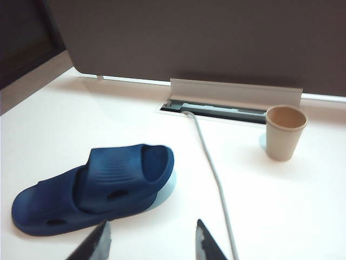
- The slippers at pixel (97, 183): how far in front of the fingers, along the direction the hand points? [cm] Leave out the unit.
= 23.4
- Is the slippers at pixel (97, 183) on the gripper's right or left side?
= left
